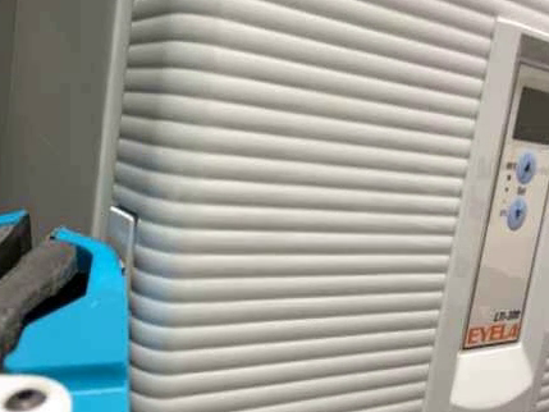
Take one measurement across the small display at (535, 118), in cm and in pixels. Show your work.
True size ≈ 2.0 cm
Endpoints: (531, 141), (541, 90)
Apparent size = √((541 − 531)² + (141 − 90)²) = 52 px
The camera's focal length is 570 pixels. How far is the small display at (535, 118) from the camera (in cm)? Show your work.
Distance = focal length × true size / apparent size = 570 × 2.0 / 52 = 21.9 cm
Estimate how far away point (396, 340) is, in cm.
20.7
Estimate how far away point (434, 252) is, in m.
0.21
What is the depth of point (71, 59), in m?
0.21
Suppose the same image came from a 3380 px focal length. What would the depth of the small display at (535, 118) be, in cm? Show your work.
Distance = focal length × true size / apparent size = 3380 × 2.0 / 52 = 130.0 cm
